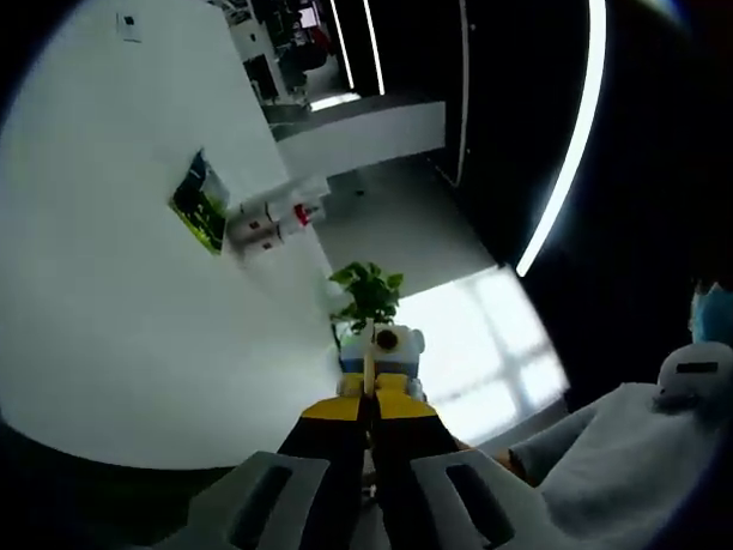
The leafy plant @ <367, 294> and the green poster @ <200, 203> sit about 903mm from each other.
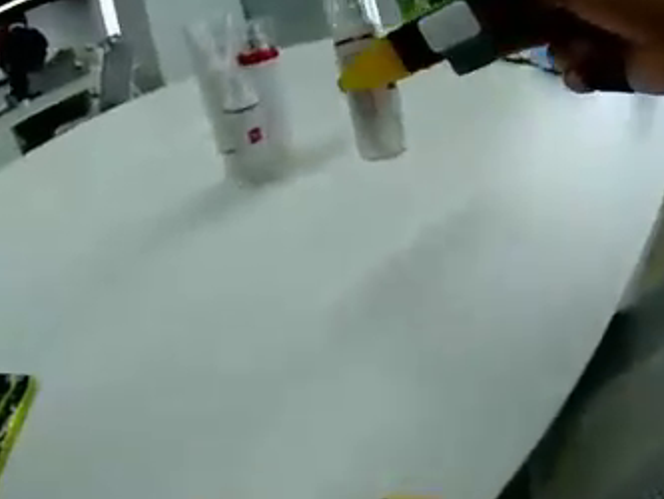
Pixel <551, 460> and the tube @ <216, 102> sit about 396mm from each other.
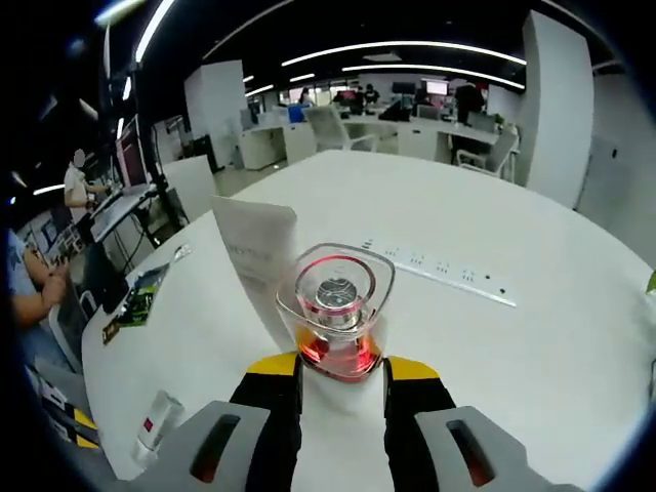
The white tube @ <256, 251> and the power strip @ <436, 269> sit about 278mm from each other.
